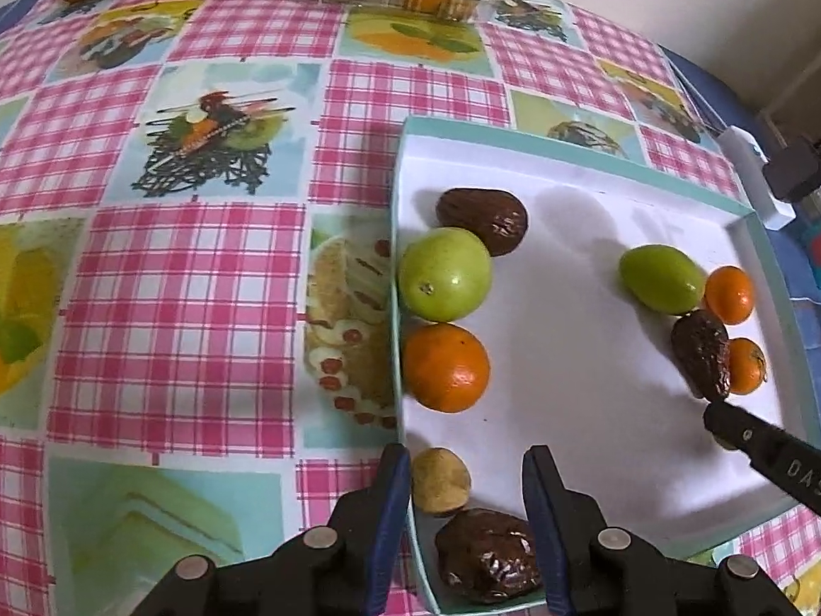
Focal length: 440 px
Of the round green fruit at (445,269) and the dark brown scaly fruit at (492,214), the more remote from the camera is the dark brown scaly fruit.
The round green fruit at (445,269) is approximately 3.7 cm in width.
